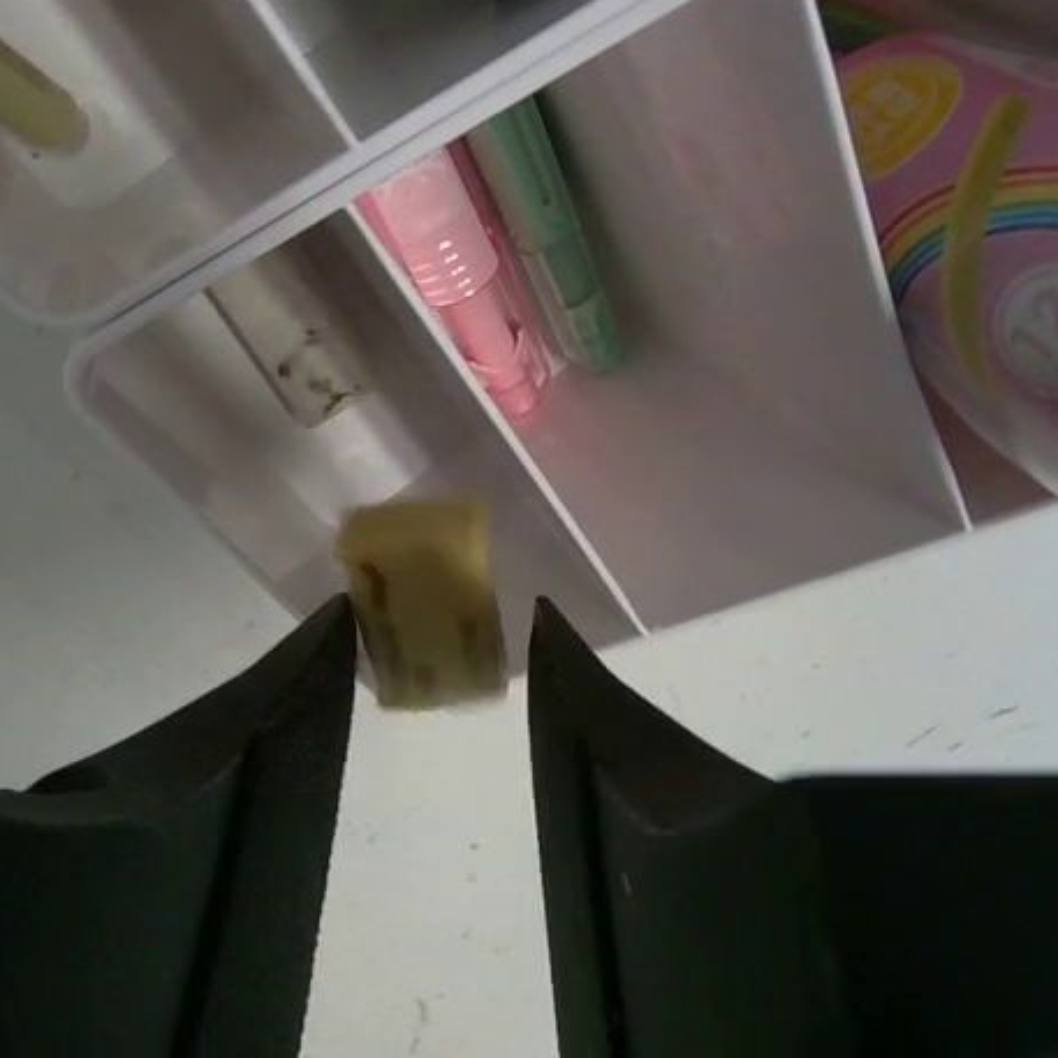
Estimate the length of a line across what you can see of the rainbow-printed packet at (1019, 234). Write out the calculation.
Actual size ≈ 4.8 cm
Opposite edges: (997, 449), (1039, 55)
Size in pixels = √((1039 − 997)² + (449 − 55)²) = 396 px
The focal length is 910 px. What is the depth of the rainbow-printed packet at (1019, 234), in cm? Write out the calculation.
Depth = focal length × actual size / size in pixels = 910 × 4.8 / 396 = 11.0 cm
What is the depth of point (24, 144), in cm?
16.8
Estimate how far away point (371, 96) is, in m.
0.113
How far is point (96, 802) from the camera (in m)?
0.068
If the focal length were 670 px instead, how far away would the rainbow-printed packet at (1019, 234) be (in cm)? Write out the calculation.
Depth = focal length × actual size / size in pixels = 670 × 4.8 / 396 = 8.1 cm
